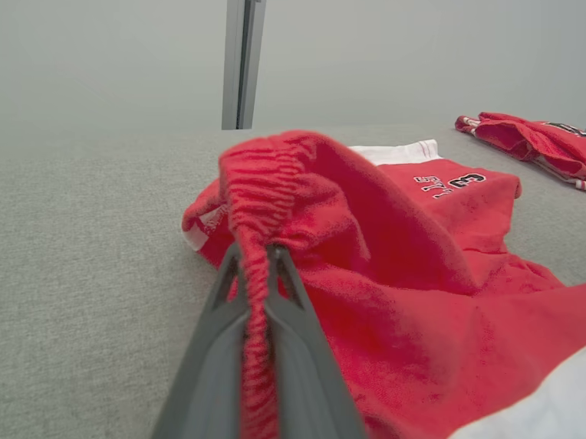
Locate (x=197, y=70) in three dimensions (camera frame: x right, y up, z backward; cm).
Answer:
(-17.2, 26.9, -66.9)

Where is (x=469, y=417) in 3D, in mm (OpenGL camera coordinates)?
(75, -85, -163)

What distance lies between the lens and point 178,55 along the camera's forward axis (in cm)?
64.2

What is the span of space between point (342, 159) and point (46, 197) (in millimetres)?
238

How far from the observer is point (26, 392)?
15.3cm

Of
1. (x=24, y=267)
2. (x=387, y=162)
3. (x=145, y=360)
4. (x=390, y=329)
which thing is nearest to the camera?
(x=390, y=329)

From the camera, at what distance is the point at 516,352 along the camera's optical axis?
0.192 metres

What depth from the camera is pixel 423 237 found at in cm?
17.7

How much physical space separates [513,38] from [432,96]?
22.2 centimetres

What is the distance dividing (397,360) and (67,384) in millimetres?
145

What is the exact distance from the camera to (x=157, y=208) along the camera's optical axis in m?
0.271

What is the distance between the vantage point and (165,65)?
64.3cm

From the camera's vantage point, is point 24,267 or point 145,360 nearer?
point 145,360

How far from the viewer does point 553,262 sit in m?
0.292

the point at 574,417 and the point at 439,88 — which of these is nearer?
the point at 574,417

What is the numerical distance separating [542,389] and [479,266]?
0.246ft

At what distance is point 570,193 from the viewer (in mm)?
400
